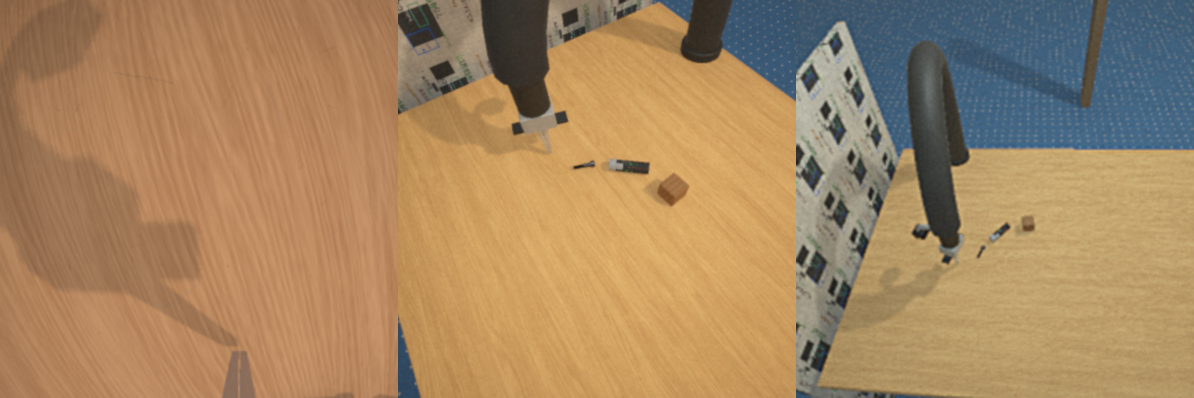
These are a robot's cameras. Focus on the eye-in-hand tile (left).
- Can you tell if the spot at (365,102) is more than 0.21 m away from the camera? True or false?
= False
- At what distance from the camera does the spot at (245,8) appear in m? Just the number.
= 0.100
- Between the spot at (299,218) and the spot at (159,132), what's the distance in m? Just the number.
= 0.068
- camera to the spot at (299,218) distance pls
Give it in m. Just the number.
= 0.104
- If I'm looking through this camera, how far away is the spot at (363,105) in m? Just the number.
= 0.096
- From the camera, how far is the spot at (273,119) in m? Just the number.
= 0.103
